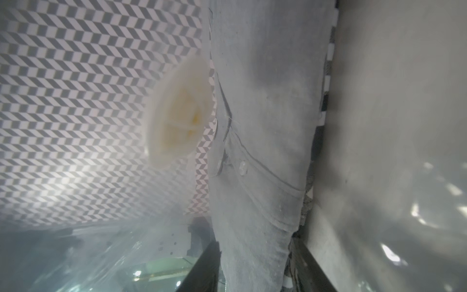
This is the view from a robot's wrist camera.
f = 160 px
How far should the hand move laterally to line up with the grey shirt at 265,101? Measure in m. Close to 0.014 m right.
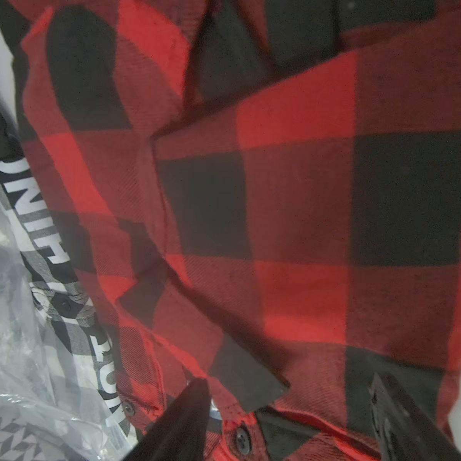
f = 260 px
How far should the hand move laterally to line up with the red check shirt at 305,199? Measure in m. Close to 0.013 m right.
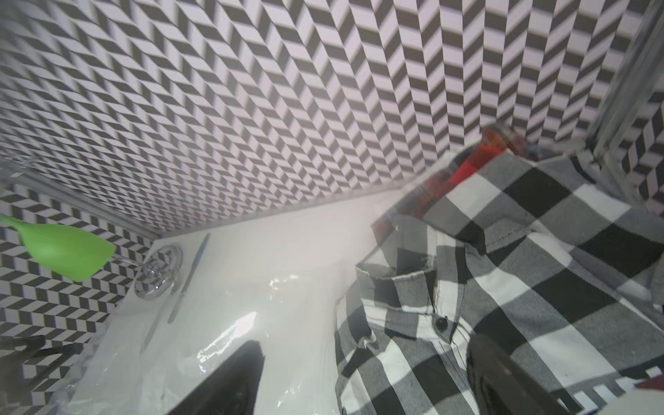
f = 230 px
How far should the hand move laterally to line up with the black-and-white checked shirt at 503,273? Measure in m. Close to 0.155 m right.
